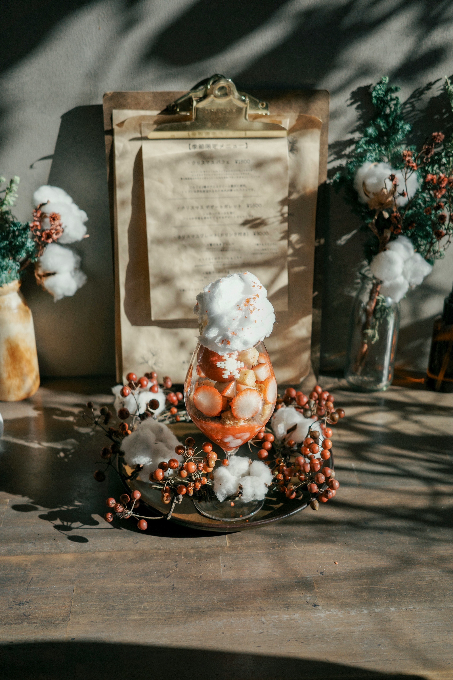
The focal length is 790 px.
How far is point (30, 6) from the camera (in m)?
0.752
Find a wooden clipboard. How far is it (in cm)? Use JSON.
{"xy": [244, 125], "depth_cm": 79.8}
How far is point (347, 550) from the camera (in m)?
0.672
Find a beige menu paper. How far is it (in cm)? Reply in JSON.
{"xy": [136, 258], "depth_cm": 83.2}
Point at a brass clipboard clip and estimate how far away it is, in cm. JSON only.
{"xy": [217, 114], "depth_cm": 79.0}
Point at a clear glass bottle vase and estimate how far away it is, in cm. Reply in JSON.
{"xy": [371, 338], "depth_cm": 86.3}
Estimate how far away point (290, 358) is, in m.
0.882
